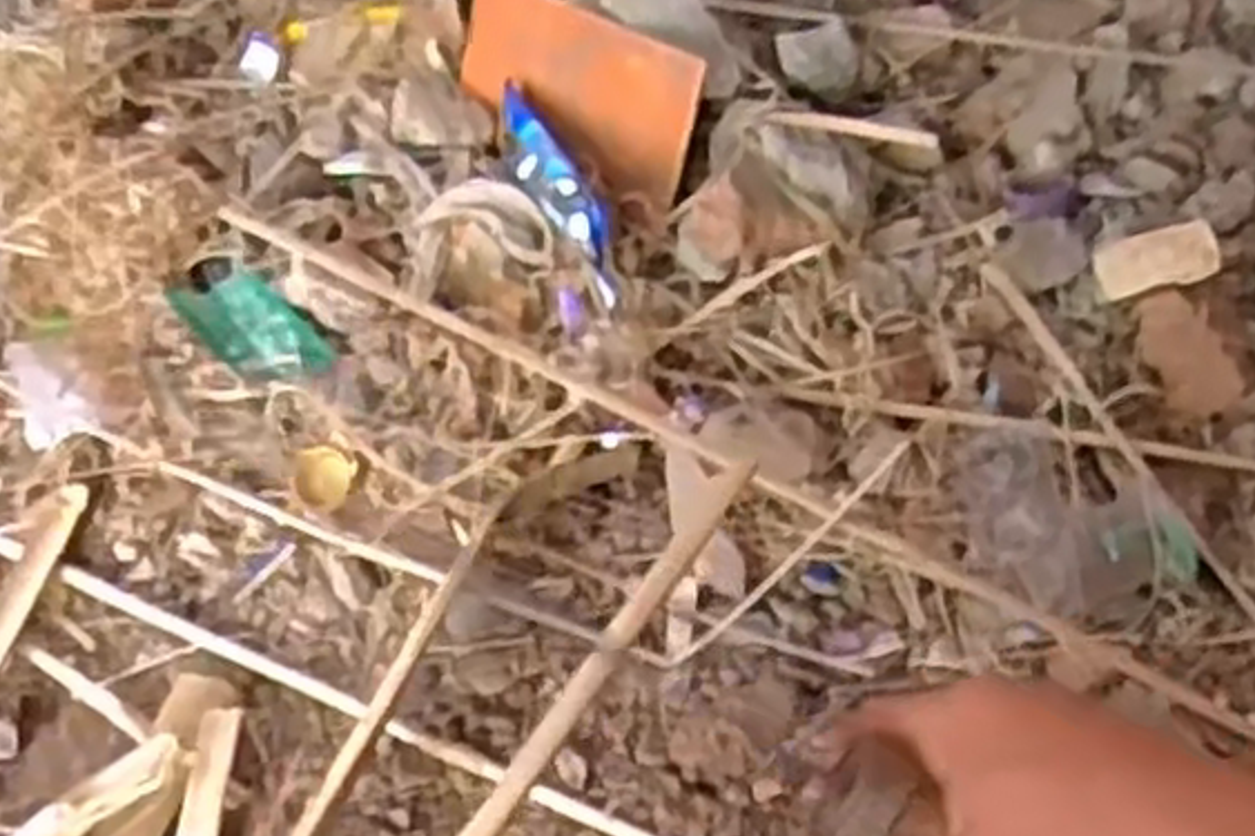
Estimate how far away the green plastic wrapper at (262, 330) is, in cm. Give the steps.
Endpoints: (166, 292), (338, 356)
True size ≈ 12.0 cm
Apparent size = sqrt((338 - 166)^2 + (356 - 292)^2) = 184 px
Focal length ≈ 1570 px
Distance = focal length * true size / apparent size = 1570 * 12.0 / 184 = 102.4 cm
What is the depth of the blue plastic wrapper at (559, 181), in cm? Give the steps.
Endpoints: (511, 82), (615, 308)
True size ≈ 16.7 cm
Apparent size = sqrt((615 - 511)^2 + (308 - 82)^2) = 249 px
Distance = focal length * true size / apparent size = 1570 * 16.7 / 249 = 105.3 cm
